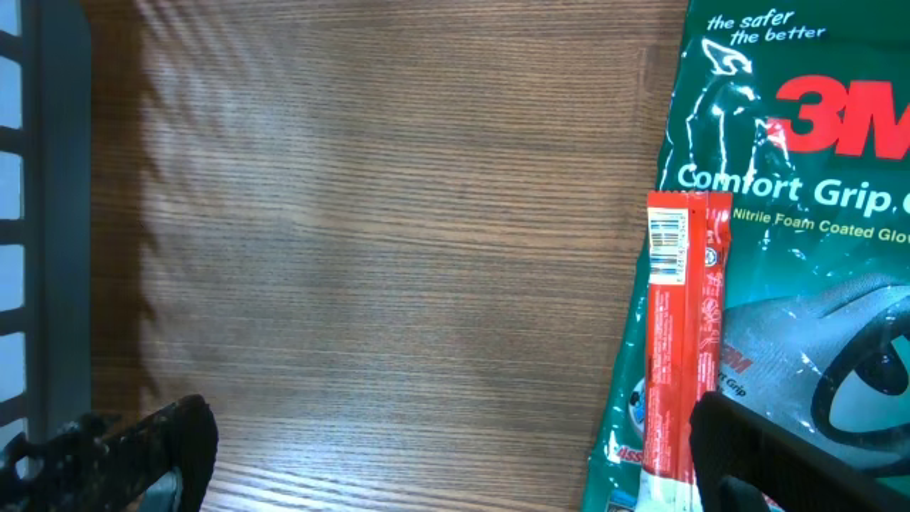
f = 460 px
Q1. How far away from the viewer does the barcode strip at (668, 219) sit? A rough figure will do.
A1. 8 inches

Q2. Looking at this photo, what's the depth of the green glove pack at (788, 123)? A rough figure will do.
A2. 7 inches

